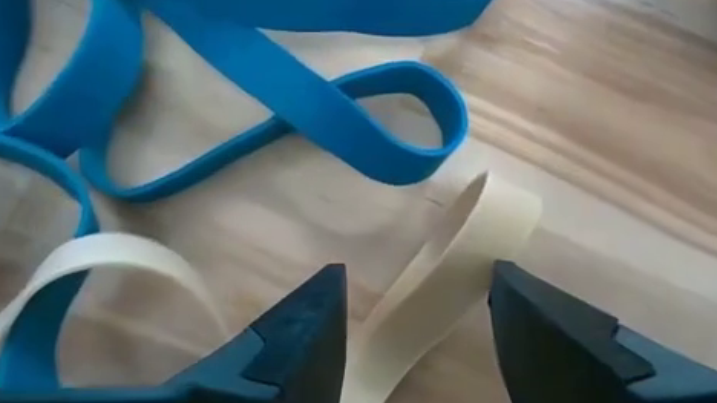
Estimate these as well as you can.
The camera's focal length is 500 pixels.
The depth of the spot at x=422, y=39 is 149 millimeters.
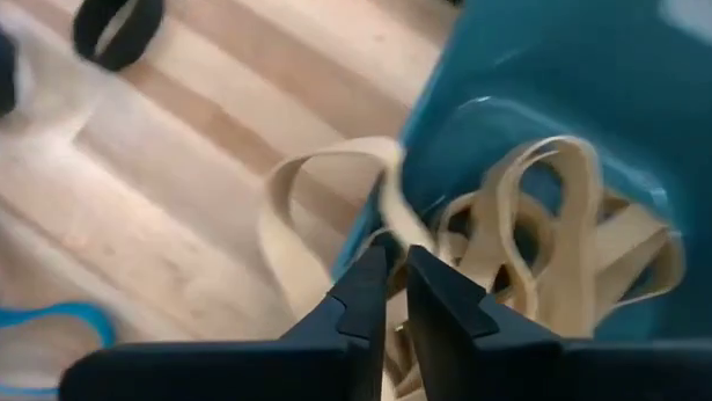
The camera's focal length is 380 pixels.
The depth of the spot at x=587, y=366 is 34 millimeters.
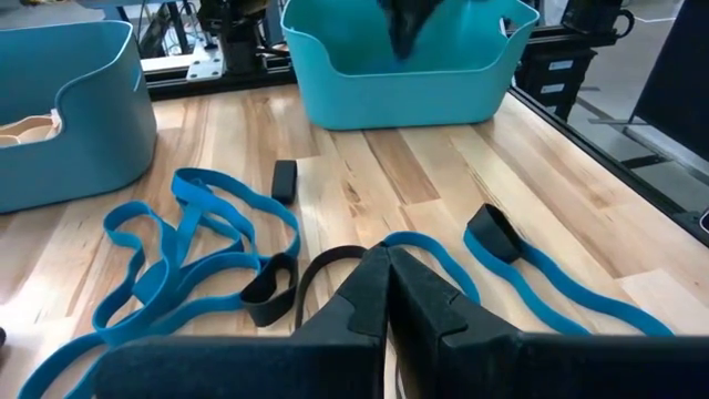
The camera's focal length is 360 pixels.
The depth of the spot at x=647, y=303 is 253 millimeters.
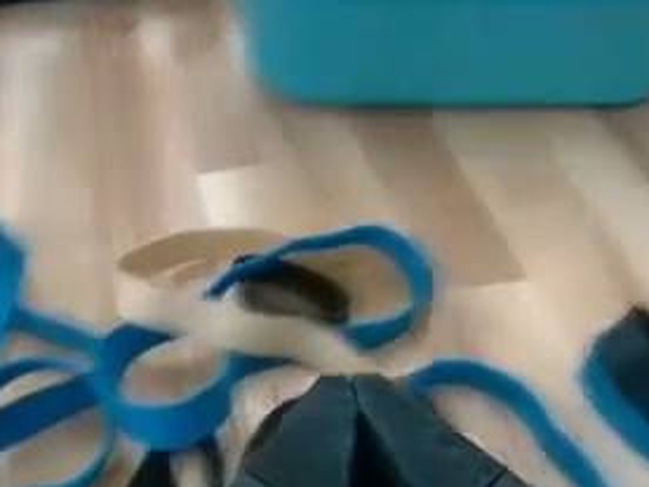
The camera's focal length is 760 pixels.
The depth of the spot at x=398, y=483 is 77 millimeters.
